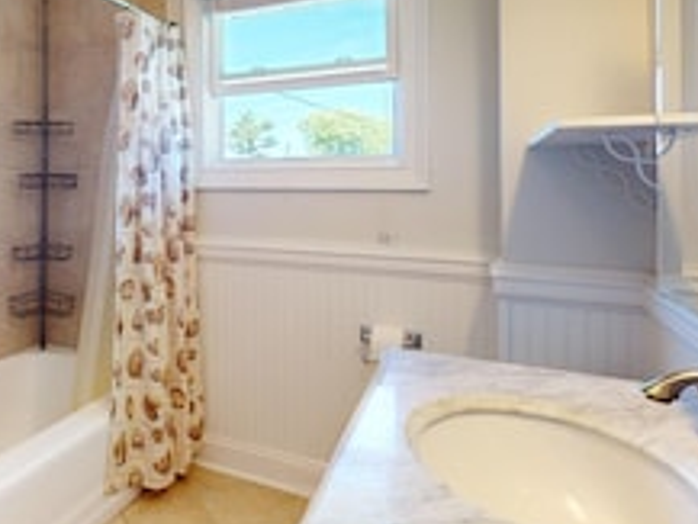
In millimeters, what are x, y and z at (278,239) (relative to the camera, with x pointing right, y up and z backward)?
(-316, 98, -2279)

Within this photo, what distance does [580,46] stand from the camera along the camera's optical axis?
70.9 inches

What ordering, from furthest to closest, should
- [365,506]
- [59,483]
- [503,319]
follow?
[503,319] → [59,483] → [365,506]

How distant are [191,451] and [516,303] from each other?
1256mm

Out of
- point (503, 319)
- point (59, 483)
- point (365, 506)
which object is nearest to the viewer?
point (365, 506)

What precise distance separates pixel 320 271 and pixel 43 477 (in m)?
1.12

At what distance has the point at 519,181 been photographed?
1922 mm

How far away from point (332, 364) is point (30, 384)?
1.25m

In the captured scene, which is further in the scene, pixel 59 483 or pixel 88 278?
pixel 88 278

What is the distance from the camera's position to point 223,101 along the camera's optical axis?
7.57 ft

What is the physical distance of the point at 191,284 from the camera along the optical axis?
2250mm

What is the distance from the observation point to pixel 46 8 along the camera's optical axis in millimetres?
2265

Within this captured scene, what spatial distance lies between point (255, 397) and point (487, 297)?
880mm

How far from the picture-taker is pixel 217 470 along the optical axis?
2389 millimetres

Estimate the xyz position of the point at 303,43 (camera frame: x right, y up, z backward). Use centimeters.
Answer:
(-21, 83, -222)

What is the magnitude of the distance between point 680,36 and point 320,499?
131 cm

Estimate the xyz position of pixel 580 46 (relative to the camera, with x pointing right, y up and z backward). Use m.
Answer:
(0.54, 0.60, -1.80)

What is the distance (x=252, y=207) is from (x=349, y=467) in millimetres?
1476

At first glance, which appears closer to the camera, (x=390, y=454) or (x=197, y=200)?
(x=390, y=454)

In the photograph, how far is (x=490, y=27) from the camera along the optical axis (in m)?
2.03

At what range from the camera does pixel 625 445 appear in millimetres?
1208

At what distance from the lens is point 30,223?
7.83 ft

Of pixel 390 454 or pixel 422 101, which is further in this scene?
pixel 422 101
